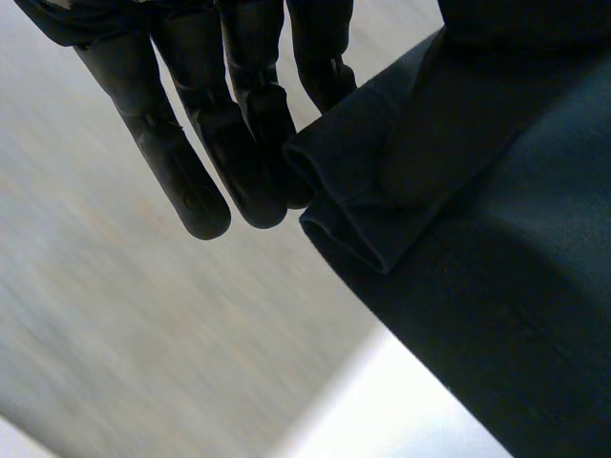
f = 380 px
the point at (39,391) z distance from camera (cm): 50.4
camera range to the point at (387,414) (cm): 49.2
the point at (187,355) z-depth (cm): 55.3
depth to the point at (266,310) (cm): 58.4
